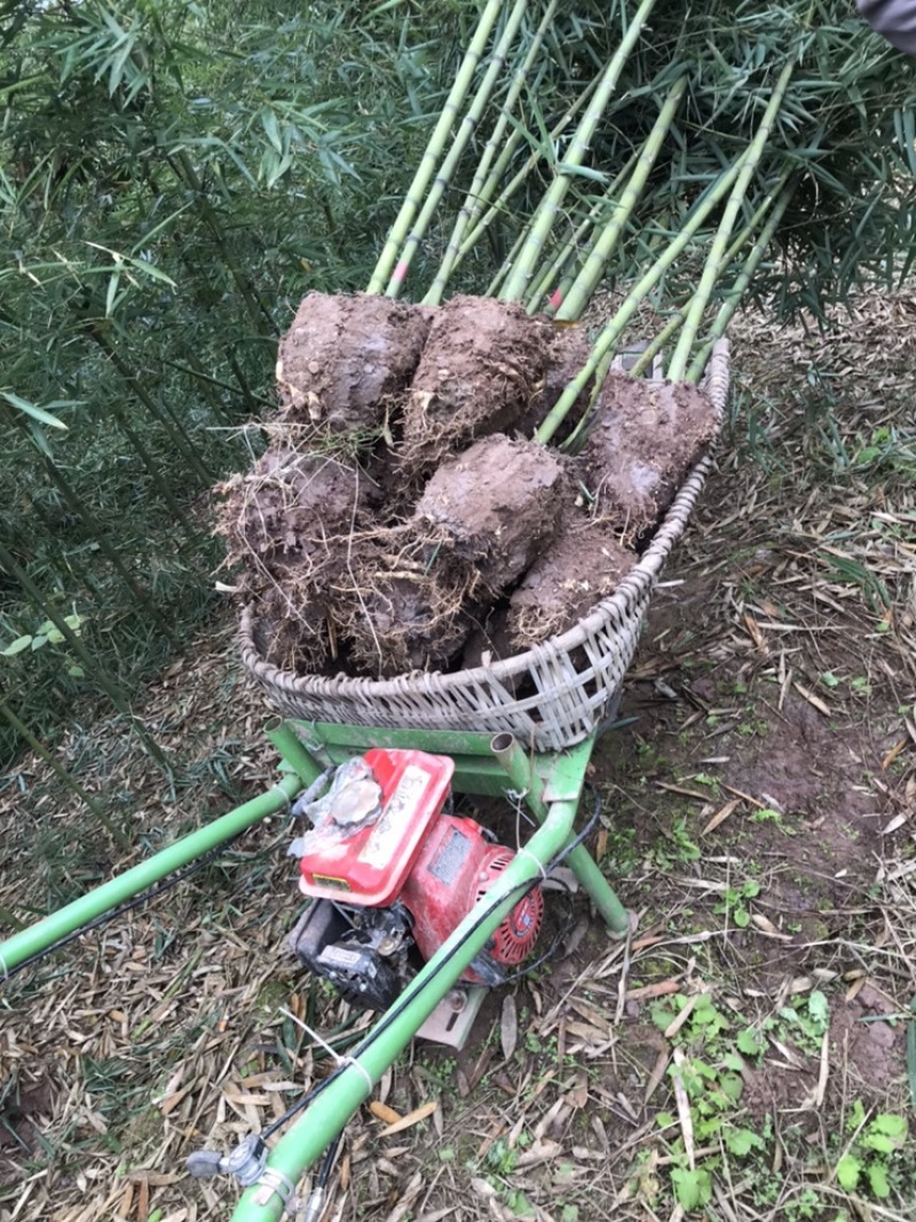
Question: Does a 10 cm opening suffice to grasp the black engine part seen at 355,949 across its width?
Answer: No.

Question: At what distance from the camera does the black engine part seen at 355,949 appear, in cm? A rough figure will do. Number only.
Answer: 154

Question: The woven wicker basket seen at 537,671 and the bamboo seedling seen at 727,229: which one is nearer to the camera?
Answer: woven wicker basket

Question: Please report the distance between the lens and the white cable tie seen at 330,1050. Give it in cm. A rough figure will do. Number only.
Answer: 121

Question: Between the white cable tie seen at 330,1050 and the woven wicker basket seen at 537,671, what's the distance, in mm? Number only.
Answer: 579

